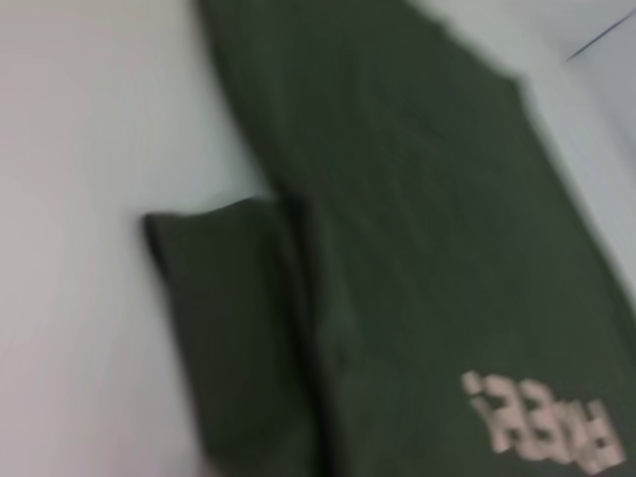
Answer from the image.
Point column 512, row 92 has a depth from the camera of 69cm.
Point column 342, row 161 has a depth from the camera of 37cm.
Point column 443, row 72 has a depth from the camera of 57cm.
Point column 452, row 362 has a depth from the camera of 34cm.
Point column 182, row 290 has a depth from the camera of 24cm.
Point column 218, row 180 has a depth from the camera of 29cm.
